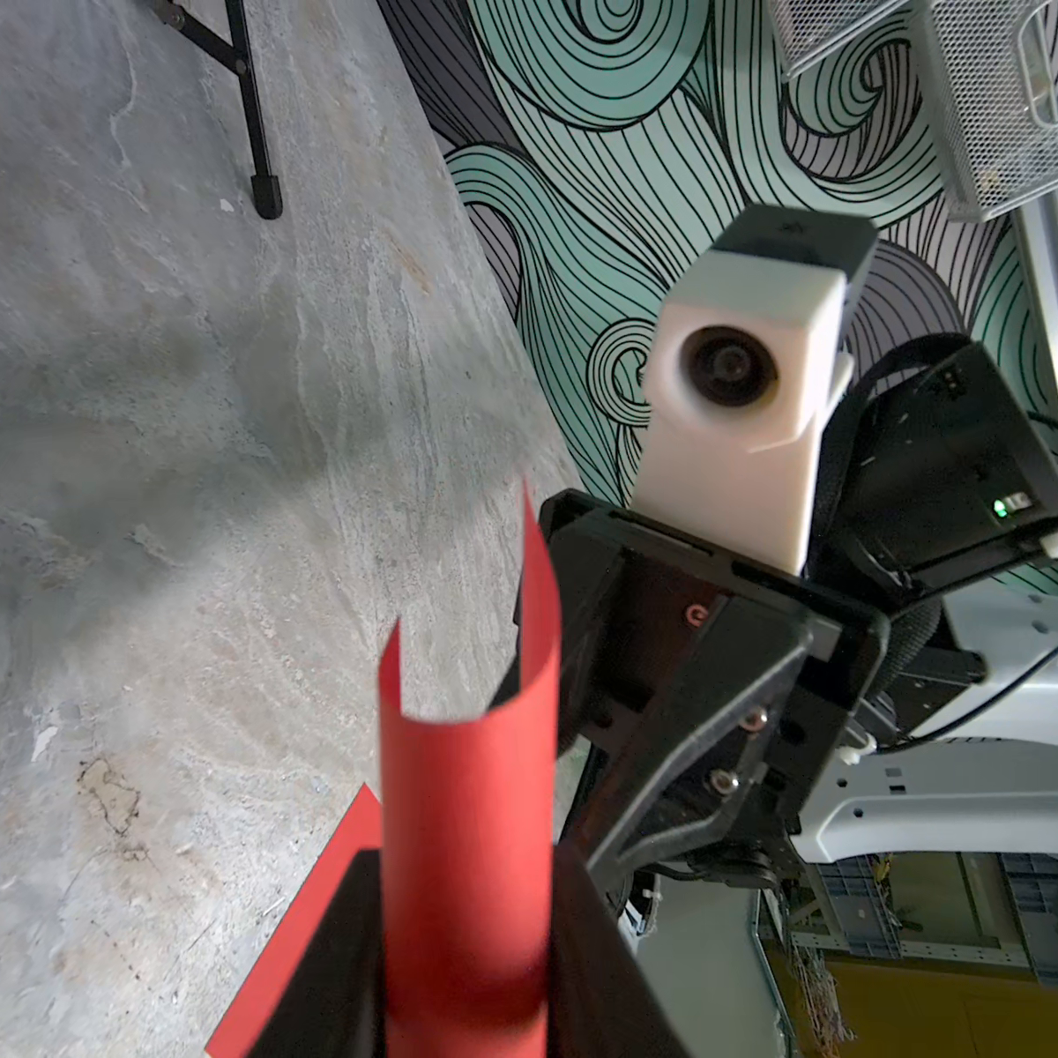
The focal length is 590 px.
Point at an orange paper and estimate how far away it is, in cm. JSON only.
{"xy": [460, 967], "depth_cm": 6.7}
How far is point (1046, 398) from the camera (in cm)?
51.7
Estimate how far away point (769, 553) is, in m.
0.17
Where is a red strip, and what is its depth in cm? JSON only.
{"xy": [242, 1023], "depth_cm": 23.6}
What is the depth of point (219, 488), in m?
0.29
